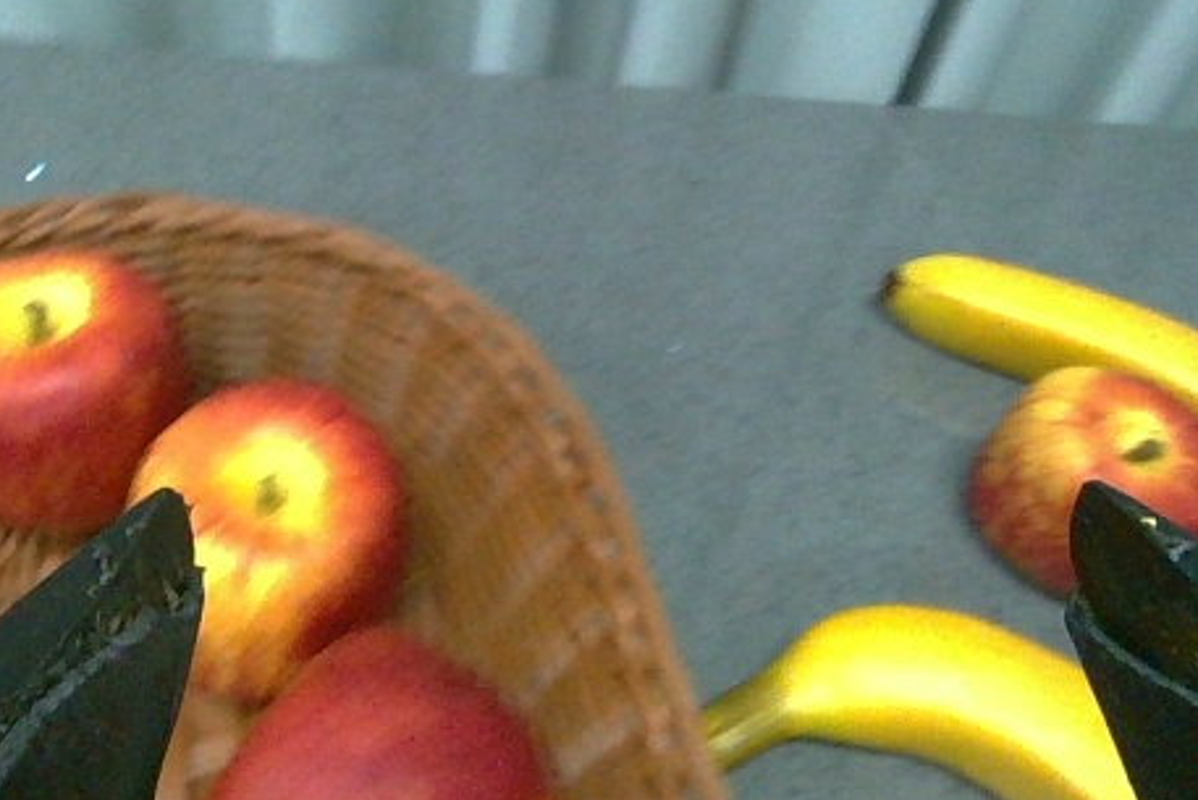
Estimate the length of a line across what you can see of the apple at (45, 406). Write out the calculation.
True size: about 7.1 cm
Edge pixels: (45, 253), (45, 531)
Size in pixels = 531 - 253 = 278 px
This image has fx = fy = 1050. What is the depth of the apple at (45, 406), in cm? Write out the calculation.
Distance = focal length * true size / size in pixels = 1050 * 7.1 / 278 = 26.8 cm
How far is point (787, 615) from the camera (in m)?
0.32
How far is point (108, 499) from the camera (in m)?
0.26
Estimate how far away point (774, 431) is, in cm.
37.9
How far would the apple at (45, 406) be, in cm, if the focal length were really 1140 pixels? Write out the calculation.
Distance = focal length * true size / size in pixels = 1140 * 7.1 / 278 = 29.1 cm
